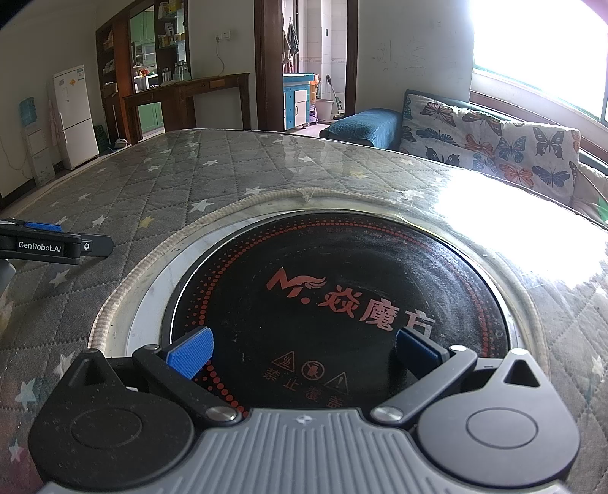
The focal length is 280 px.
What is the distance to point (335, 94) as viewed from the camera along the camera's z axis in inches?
138.14

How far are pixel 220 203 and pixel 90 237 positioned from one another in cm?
13.4

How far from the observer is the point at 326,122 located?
3461 millimetres

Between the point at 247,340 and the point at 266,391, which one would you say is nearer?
the point at 266,391

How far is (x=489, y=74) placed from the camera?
1542 mm

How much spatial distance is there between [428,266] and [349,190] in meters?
0.134

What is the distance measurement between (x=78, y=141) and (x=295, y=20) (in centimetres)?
338.3

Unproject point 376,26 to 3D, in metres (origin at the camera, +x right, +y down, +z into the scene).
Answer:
(0.477, -1.529, 1.320)

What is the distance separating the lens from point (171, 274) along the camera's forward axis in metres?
0.193

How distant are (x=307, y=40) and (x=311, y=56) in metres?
0.288

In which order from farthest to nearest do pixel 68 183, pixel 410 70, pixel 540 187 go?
pixel 410 70 > pixel 540 187 > pixel 68 183

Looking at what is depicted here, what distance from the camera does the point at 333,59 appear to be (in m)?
3.405

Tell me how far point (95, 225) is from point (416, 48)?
193.9 centimetres

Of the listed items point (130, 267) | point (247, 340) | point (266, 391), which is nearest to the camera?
point (266, 391)

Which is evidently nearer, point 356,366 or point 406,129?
point 356,366

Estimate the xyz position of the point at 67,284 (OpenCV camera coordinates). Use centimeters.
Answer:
(-20.0, 2.1, 17.4)

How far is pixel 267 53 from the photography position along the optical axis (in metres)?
1.810

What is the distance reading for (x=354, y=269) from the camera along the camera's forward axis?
7.87 inches

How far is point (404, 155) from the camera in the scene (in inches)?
16.12

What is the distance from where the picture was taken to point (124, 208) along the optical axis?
0.270 metres

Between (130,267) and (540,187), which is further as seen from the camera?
(540,187)

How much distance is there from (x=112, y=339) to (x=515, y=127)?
1795 millimetres

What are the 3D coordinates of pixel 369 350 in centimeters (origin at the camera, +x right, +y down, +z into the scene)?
(3.6, 5.0, 14.8)
